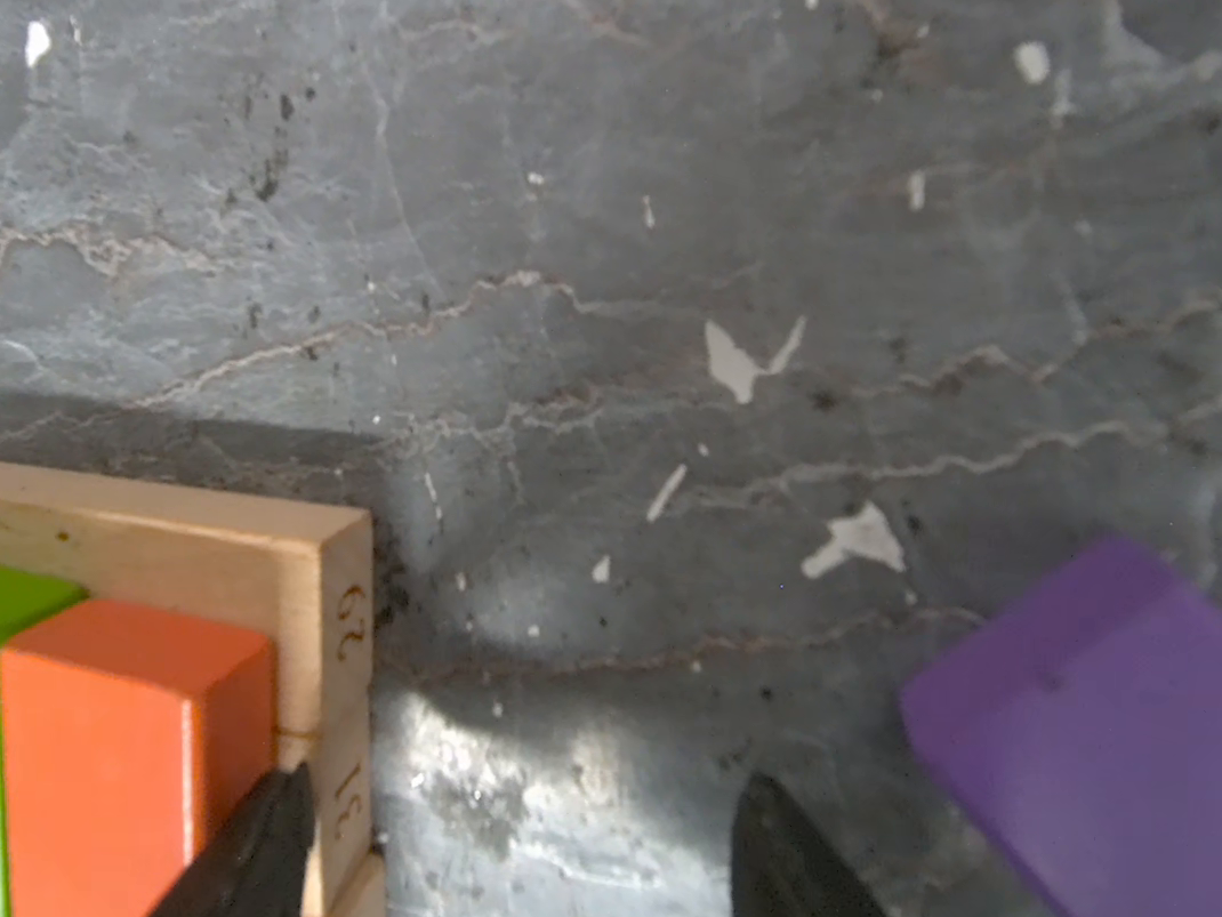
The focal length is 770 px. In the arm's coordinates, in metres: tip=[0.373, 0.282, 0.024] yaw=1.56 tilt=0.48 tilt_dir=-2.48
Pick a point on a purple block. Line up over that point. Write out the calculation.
Purple block: pixel (1126, 748)
Going straight down, the gripper lands at: (538, 755)
Error right in the image ≈ 0.061 m
Error up in the image ≈ 0.020 m
Image right, in the arm's axes = (cos(yaw), sin(yaw)) = (cos(1.56), sin(1.56)) = (0.011, 1.000)
Image up, in the arm's axes = (-sin(yaw), cos(yaw)) = (-1.000, 0.011)
Move = error right * image right + error up * image up = 0.061 * (0.011, 1.000) + 0.020 * (-1.000, 0.011) = (-0.019, 0.061) m
Target = tip + move = (0.373, 0.282) + (-0.019, 0.061) = (0.354, 0.343) m
Distance to move = sqrt((-0.019)^2 + 0.061^2) = 0.064 m
Lined up to begin with (within 0.02 m)? 0.064 >= 0.02, so no
